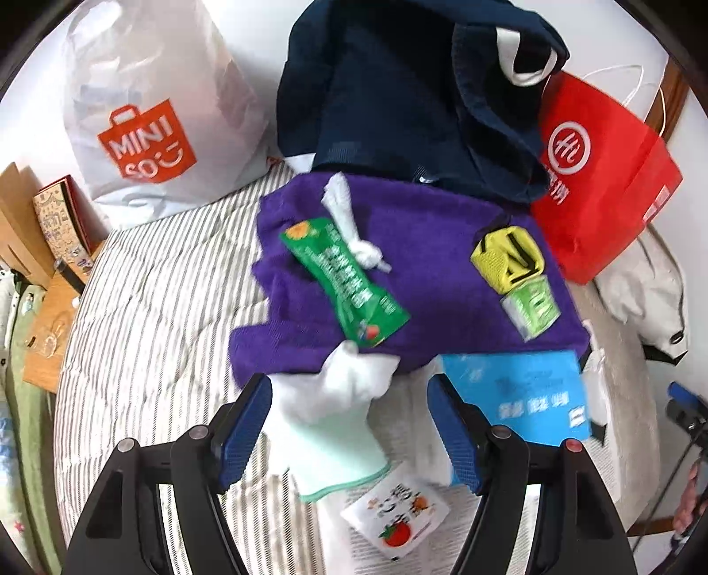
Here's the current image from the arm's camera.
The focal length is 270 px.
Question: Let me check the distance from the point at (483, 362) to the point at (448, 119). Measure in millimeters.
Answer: 322 millimeters

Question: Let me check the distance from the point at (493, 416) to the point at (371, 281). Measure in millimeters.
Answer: 153 millimeters

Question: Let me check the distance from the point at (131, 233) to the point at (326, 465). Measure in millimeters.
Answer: 337 millimeters

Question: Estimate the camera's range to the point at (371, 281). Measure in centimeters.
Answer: 24.4 centimeters

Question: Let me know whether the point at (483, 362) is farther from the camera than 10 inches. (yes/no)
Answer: No

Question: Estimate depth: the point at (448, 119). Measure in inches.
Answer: 11.3 inches

